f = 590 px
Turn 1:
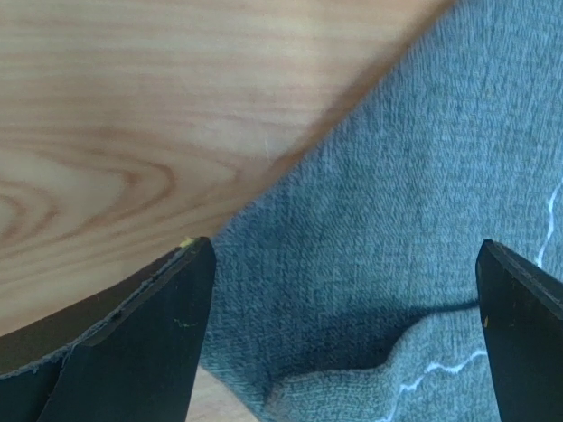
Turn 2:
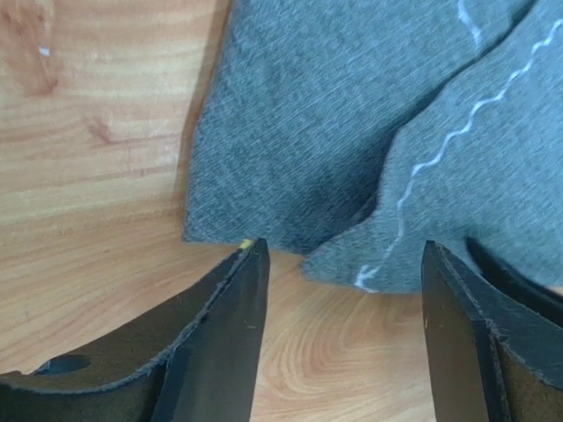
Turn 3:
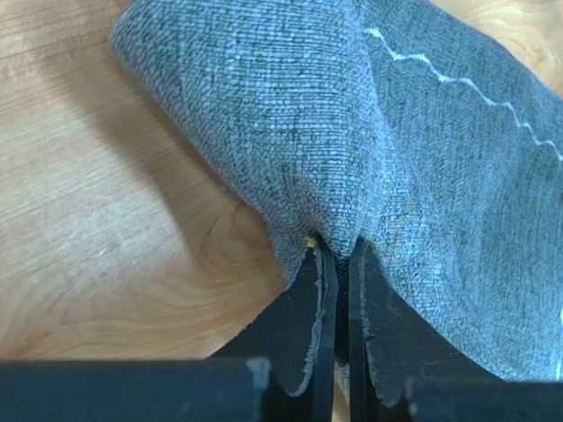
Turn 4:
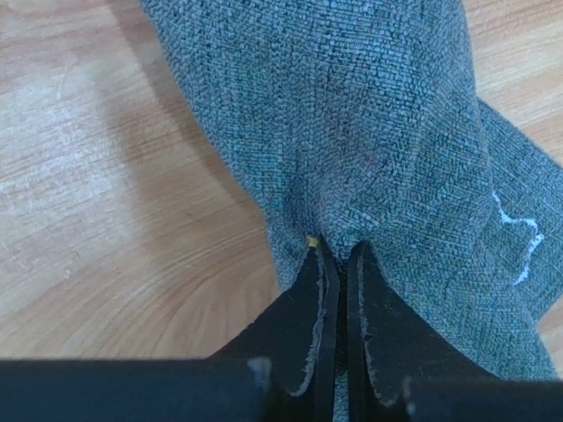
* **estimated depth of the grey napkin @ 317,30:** 0.11 metres
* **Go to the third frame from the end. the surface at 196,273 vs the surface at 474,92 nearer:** The surface at 196,273
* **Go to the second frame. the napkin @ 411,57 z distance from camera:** 0.23 metres
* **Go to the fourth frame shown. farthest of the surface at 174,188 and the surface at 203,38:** The surface at 174,188
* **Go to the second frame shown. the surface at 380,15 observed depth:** 0.22 metres
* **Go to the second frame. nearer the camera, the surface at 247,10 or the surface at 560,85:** The surface at 247,10
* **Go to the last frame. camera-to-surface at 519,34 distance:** 0.17 metres
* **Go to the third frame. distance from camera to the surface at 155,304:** 0.15 metres
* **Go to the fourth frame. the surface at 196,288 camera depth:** 0.17 metres
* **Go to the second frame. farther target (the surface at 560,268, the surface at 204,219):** The surface at 560,268
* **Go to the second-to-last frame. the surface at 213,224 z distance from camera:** 0.16 metres
